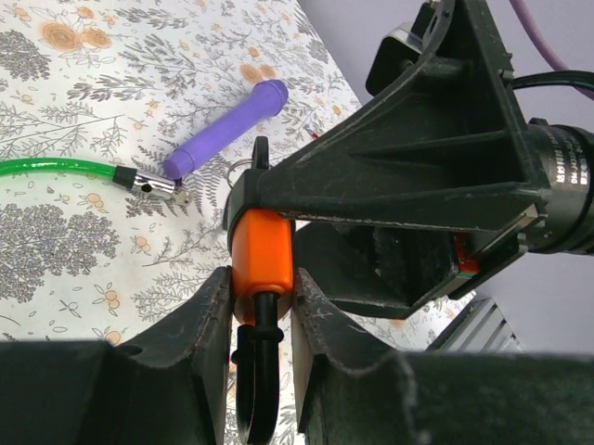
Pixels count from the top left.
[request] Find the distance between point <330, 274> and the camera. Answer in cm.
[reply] It's 18.7 cm away.
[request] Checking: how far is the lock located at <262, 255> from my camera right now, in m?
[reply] I'd say 0.123 m.
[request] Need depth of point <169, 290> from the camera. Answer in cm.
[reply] 36.9 cm from the camera.
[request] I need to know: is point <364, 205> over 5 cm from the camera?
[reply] yep
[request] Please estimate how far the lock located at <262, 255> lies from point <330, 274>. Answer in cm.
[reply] 7.1 cm
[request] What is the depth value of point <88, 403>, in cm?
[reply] Roughly 3.4 cm from the viewpoint.
